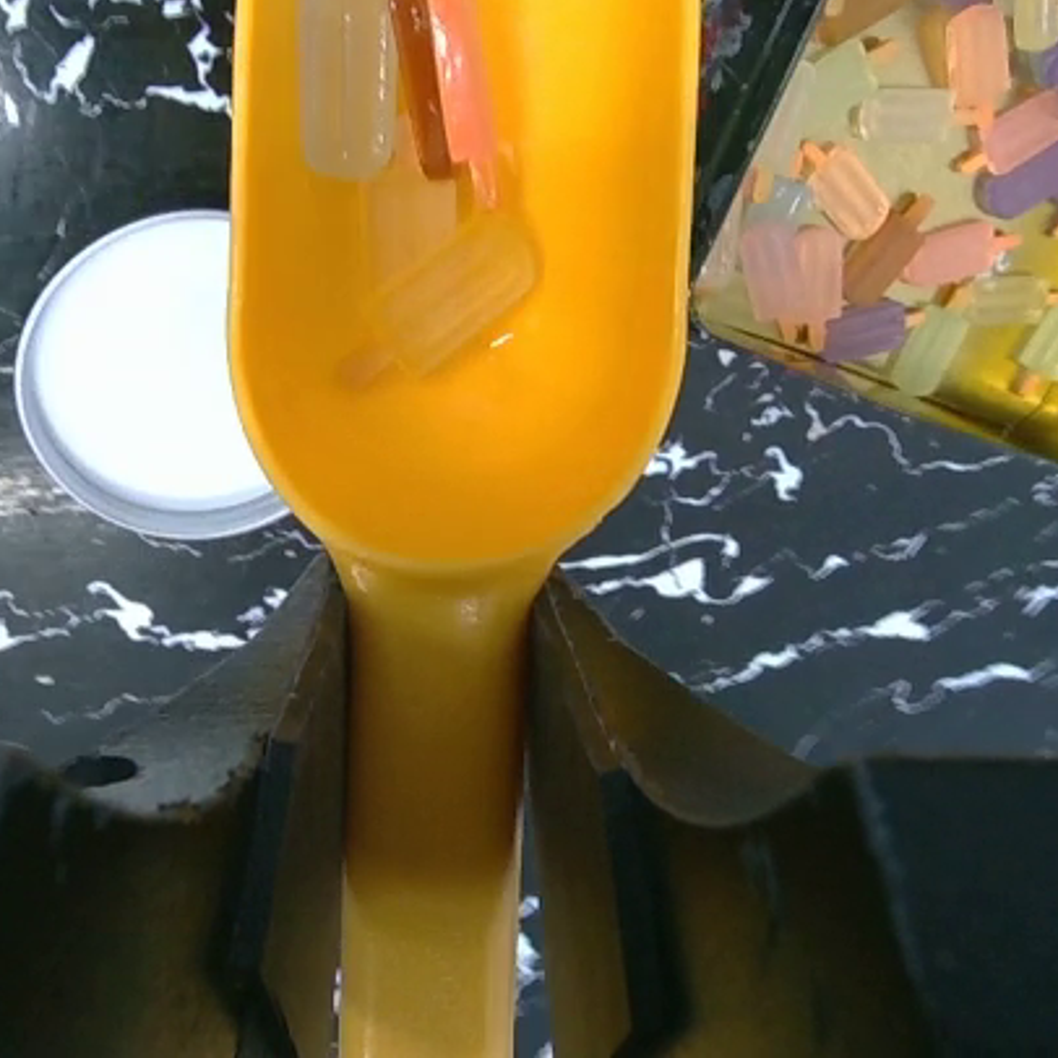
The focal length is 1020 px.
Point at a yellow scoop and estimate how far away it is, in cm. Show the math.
Pixel: (444, 486)
Edge pixels: (245, 426), (656, 435)
Size in pixels = sqrt((656 - 245)^2 + (435 - 426)^2) = 411 px
Actual size ≈ 4.7 cm
Depth = focal length * actual size / size in pixels = 1020 * 4.7 / 411 = 11.7 cm
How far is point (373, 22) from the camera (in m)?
0.112
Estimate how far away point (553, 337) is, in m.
0.119
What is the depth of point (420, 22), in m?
0.113
